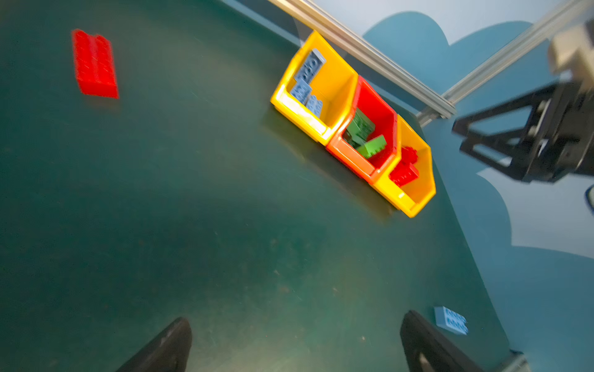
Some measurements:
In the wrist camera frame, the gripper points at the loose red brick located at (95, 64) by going up.
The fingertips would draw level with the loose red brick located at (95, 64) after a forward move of 20.8 centimeters.
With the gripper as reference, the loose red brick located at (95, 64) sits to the left.
